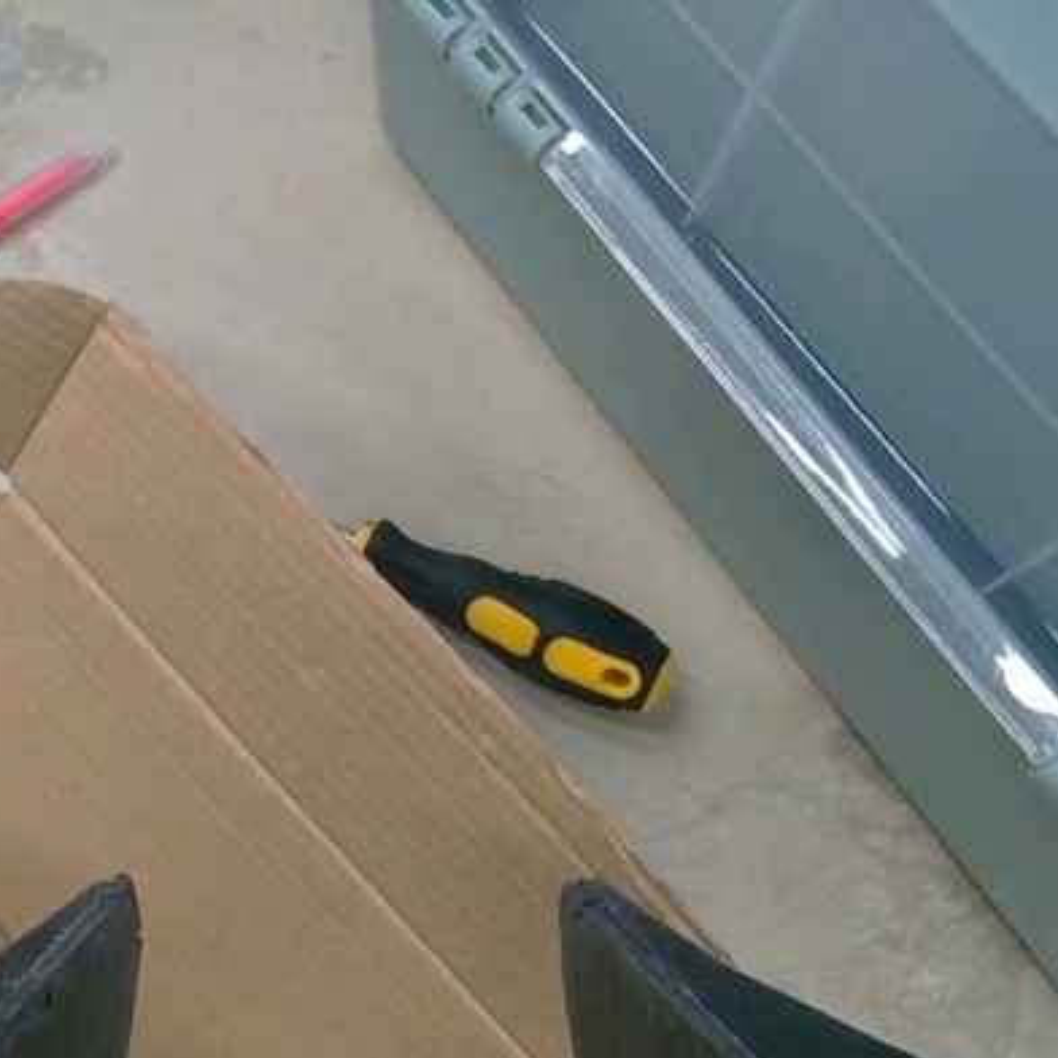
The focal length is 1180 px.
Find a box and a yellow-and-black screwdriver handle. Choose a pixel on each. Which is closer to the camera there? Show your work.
Box: at (141, 694), depth ≈ 25.4 cm
Yellow-and-black screwdriver handle: at (557, 632), depth ≈ 34.1 cm
Depths: 25.4 < 34.1
Closer to the camera: box
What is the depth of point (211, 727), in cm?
24.7
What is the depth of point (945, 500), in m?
0.255
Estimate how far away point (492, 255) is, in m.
0.390
